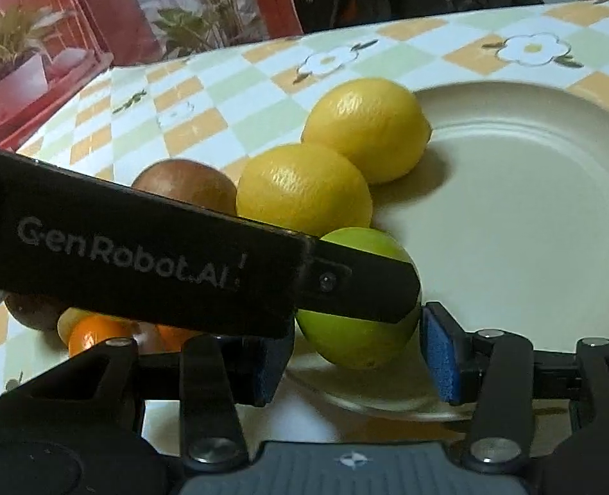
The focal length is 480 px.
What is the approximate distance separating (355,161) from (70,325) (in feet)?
0.579

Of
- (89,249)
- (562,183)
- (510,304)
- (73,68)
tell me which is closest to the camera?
(89,249)

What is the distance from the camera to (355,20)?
1.183 meters

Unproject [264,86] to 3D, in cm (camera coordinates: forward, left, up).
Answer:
(40.7, 3.7, 14.0)

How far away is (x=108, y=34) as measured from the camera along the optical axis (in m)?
0.929

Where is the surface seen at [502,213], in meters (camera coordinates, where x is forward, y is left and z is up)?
(0.205, -0.090, 0.014)

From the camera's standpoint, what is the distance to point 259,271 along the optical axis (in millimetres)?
93

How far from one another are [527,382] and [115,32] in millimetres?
1098

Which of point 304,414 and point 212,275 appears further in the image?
point 304,414

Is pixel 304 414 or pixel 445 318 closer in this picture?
pixel 445 318

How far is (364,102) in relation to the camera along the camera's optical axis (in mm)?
219

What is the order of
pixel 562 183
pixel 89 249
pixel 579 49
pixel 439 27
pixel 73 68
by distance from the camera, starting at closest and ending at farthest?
pixel 89 249, pixel 562 183, pixel 579 49, pixel 439 27, pixel 73 68

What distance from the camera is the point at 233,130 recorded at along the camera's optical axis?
1.216 feet

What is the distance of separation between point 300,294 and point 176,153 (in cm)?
31.0

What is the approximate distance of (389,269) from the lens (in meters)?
0.119

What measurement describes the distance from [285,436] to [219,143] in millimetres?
246

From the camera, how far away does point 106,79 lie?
0.643m

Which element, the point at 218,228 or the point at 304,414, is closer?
the point at 218,228

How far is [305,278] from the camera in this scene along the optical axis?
101 millimetres

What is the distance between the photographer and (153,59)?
1.020m

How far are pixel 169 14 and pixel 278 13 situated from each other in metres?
0.306

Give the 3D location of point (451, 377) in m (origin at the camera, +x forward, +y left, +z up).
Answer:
(0.101, -0.032, -0.030)
